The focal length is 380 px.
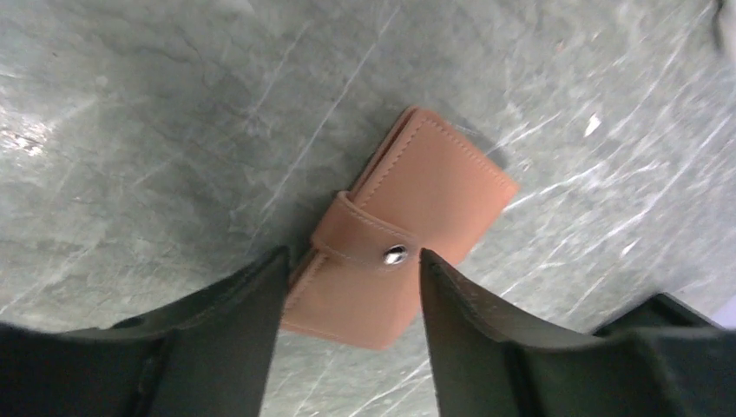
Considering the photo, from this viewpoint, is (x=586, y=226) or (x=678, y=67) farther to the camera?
(x=586, y=226)

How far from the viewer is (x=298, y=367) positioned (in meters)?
0.20

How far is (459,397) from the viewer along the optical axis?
8.3cm

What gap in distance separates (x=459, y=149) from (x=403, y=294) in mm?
72

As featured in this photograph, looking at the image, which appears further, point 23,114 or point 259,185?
point 259,185

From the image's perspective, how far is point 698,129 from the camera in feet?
0.89

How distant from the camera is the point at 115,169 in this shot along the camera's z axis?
0.11 m

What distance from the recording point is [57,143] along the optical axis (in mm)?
98

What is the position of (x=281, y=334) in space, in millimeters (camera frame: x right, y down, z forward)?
(-40, 58, 175)

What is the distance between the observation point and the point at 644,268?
373 millimetres

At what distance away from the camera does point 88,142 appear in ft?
0.33

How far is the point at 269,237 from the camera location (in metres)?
0.14

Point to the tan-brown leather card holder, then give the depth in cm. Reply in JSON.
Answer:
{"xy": [430, 182], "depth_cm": 15.3}

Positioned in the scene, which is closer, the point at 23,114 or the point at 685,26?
the point at 23,114

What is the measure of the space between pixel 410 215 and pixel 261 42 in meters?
0.09

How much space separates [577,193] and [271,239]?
194mm

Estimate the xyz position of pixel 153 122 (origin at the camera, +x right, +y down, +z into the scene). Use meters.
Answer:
(-0.061, -0.025, 0.106)
